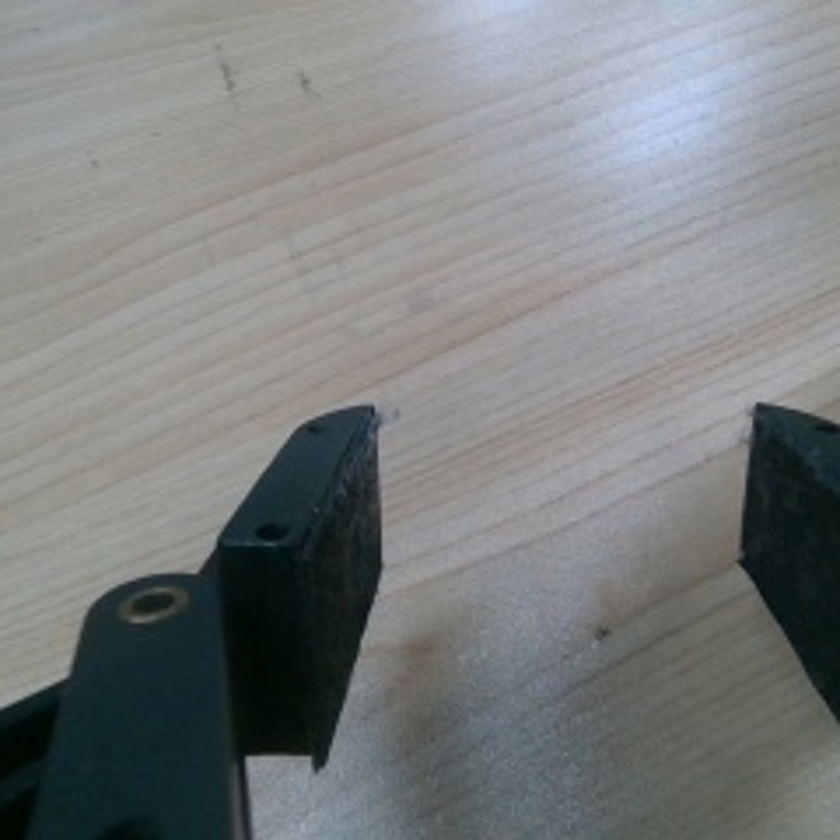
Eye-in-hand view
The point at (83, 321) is 0 mm above the tabletop.
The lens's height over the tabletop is 118 mm.
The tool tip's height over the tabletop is 21 mm.
